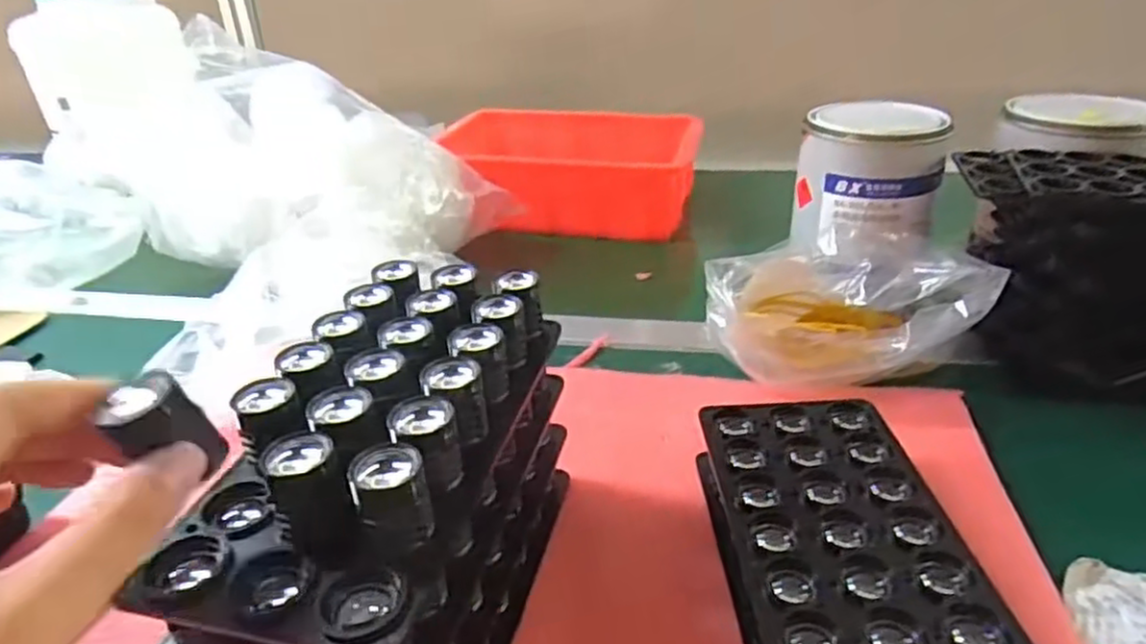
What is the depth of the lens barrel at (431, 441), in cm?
25.0
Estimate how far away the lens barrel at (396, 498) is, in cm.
22.8
